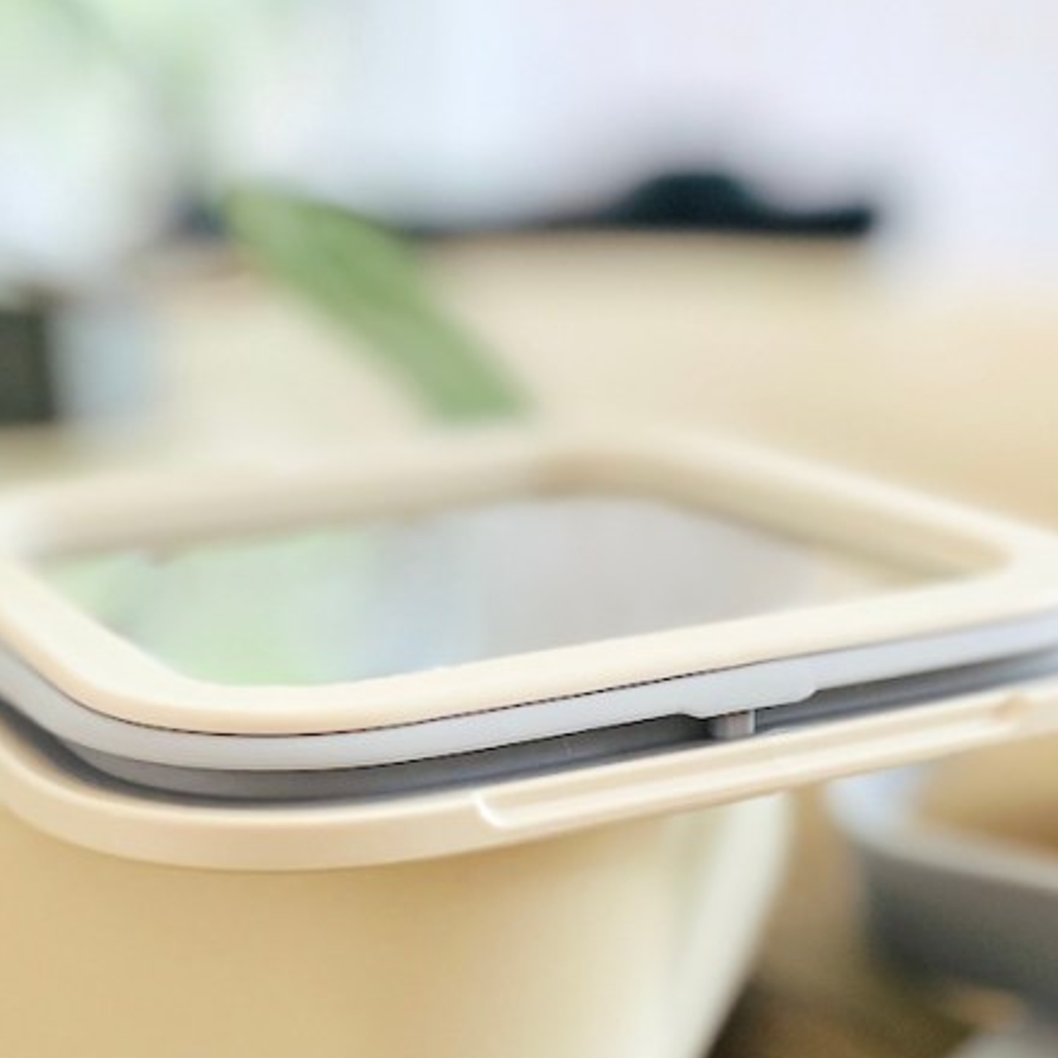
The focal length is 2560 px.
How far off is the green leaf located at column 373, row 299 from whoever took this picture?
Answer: 443 mm
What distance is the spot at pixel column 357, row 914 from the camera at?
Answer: 280 mm
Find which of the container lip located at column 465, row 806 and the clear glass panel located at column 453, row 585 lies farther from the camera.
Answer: the clear glass panel
